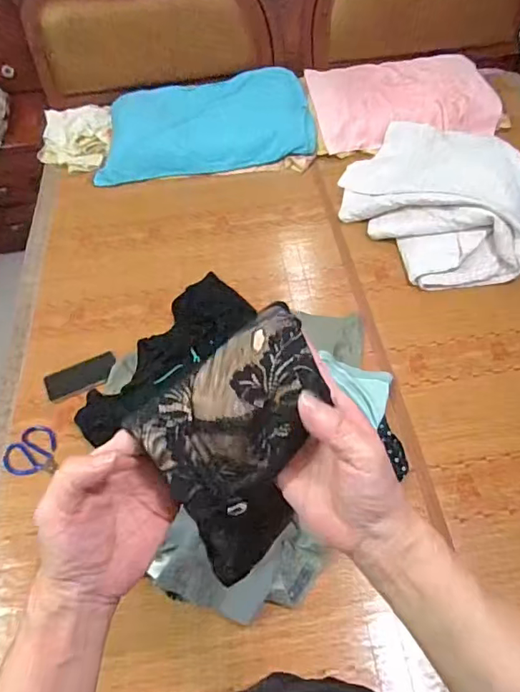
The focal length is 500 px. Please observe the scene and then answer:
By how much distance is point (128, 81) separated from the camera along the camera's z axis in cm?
184.5

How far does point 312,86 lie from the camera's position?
5.341 feet

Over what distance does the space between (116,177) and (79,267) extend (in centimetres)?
38.1

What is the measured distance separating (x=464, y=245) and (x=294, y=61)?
979 mm

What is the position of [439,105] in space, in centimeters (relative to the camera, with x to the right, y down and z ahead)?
(58.4, -78.2, 156.7)

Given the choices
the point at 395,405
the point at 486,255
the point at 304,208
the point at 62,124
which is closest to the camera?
the point at 395,405

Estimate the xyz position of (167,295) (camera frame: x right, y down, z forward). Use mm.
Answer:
(-237, -132, 1310)

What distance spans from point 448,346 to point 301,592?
0.627 m

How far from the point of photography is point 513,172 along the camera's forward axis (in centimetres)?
128.5

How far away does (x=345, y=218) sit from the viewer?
1413mm

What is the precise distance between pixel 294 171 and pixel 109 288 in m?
0.679

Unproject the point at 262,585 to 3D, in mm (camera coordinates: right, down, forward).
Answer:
(5, 407, 889)

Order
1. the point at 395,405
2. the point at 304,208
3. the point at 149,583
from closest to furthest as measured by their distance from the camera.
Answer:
the point at 149,583 → the point at 395,405 → the point at 304,208

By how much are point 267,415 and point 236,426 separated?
0.022m

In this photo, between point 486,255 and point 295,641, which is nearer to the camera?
point 295,641

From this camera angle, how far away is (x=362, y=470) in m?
0.321

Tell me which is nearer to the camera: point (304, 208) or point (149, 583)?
point (149, 583)

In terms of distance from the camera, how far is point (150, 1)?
66.94 inches

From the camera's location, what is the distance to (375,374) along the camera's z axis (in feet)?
3.646

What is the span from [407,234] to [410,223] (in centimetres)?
3.3

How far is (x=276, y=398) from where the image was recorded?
1.151 ft

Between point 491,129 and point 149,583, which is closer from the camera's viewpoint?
point 149,583

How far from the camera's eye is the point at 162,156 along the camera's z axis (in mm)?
1603
